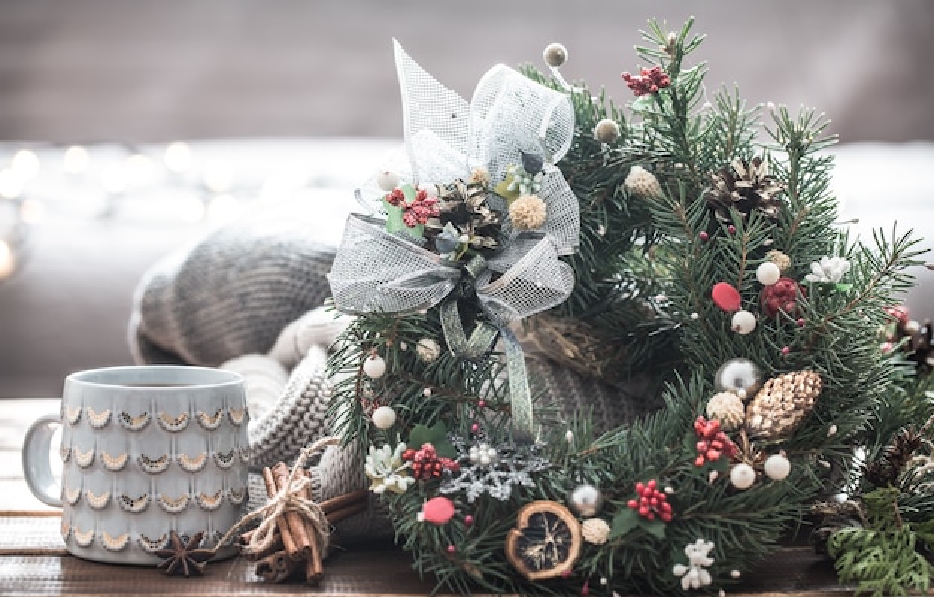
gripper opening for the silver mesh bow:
0.117 m.
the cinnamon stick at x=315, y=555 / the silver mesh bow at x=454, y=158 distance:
0.221 m.
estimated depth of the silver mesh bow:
0.863 m.
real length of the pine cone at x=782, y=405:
0.046 m.
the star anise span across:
0.029 m.
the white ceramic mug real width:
0.095 m.
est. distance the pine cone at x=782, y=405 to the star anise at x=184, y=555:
0.314 m.
